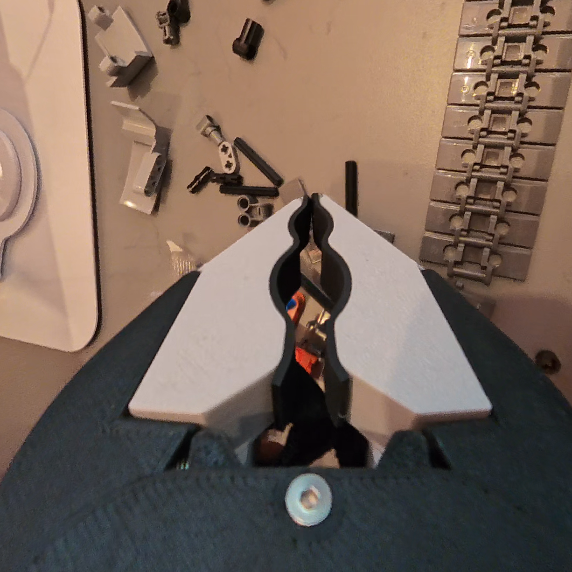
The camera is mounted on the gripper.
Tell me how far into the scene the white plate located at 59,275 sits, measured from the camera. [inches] 9.8
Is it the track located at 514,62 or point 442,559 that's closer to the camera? point 442,559
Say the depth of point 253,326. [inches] 3.2
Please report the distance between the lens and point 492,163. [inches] 5.1
